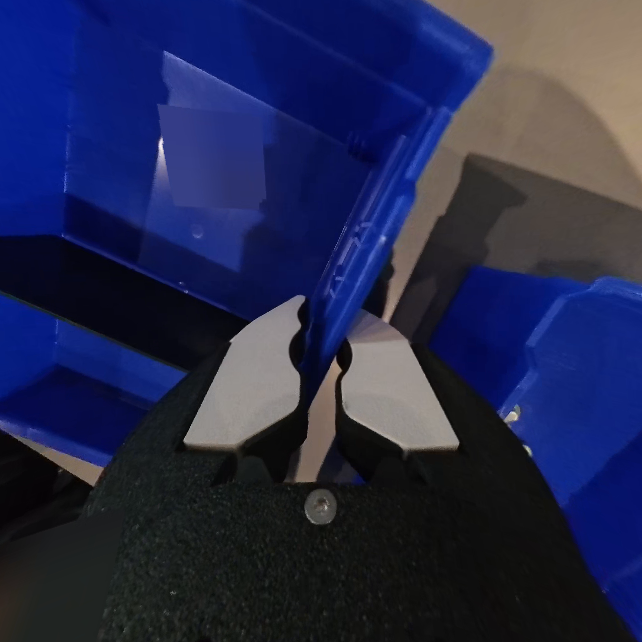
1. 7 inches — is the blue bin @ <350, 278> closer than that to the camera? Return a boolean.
True
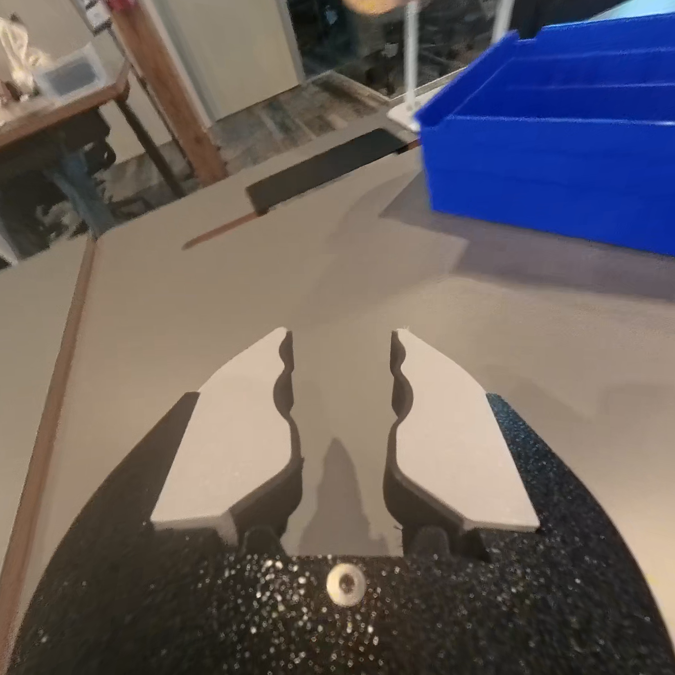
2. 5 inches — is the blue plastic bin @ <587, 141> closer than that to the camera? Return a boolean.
False
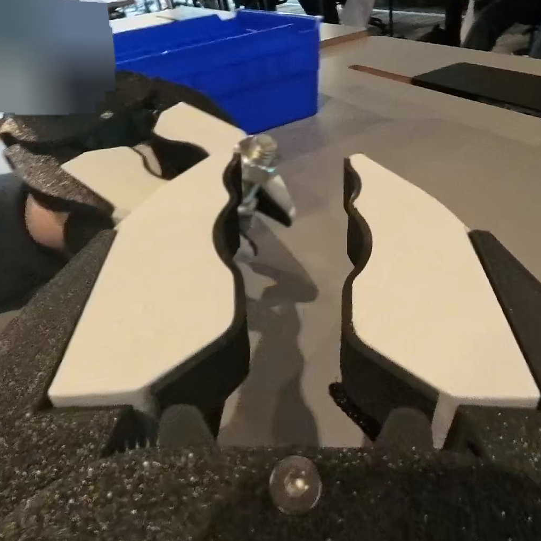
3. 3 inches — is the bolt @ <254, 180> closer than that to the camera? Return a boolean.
False
